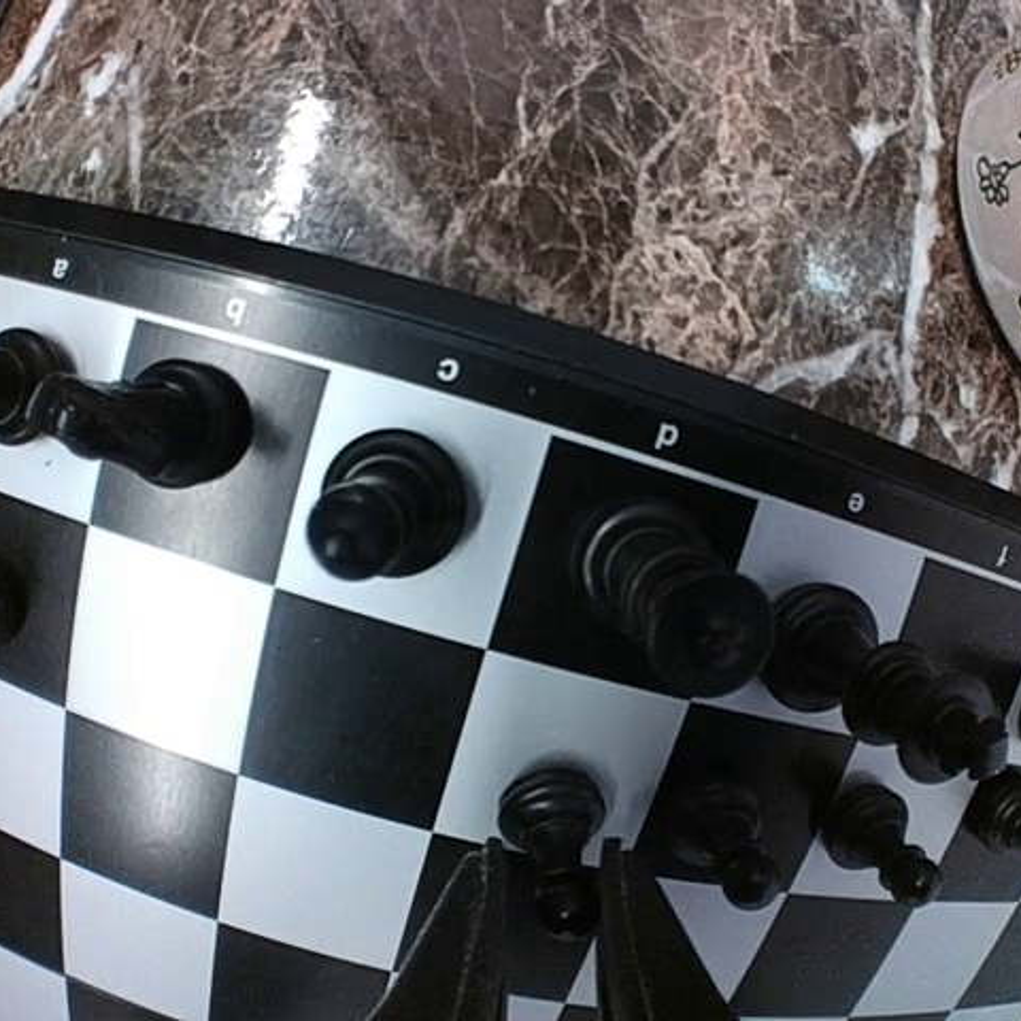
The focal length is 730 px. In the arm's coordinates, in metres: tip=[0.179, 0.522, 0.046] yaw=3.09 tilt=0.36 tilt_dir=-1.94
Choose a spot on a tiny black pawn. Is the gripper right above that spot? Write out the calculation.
Tiny black pawn: pixel (554, 809)
Going straight down, the gripper lands at: (553, 881)
Gap right in the image ≈ 0.000 m
Gap up in the image ≈ 0.010 m
Image right, in the arm's axes = (cos(yaw), sin(yaw)) = (cos(3.09), sin(3.09)) = (-0.999, 0.052)
Image up, in the arm's axes = (-sin(yaw), cos(yaw)) = (-0.052, -0.999)
Move = gap right × image right + gap up × image up = 0.000 × (-0.999, 0.052) + 0.010 × (-0.052, -0.999) = (-0.001, -0.010) m
Goal = tip + move = (0.179, 0.522) + (-0.001, -0.010) = (0.178, 0.512) m
Length of the move = √((-0.001)² + (-0.010)²) = 0.010 m
Lined up (within 0.02 m)? 0.010 < 0.02, so yes
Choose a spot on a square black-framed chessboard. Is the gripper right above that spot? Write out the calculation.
Square black-framed chessboard: pixel (194, 802)
Going straight down, the gripper lands at: (553, 881)
Gap right in the image ≈ -0.056 m
Gap up in the image ≈ 0.005 m
Image right, in the arm's axes = (cos(yaw), sin(yaw)) = (cos(3.09), sin(3.09)) = (-0.999, 0.052)
Image up, in the arm's axes = (-sin(yaw), cos(yaw)) = (-0.052, -0.999)
Move = gap right × image right + gap up × image up = -0.056 × (-0.999, 0.052) + 0.005 × (-0.052, -0.999) = (0.056, -0.008) m
Goal = tip + move = (0.179, 0.522) + (0.056, -0.008) = (0.235, 0.514) m
Length of the move = √(0.056² + (-0.008)²) = 0.057 m
Lined up (within 0.02 m)? 0.057 ≥ 0.02, so no
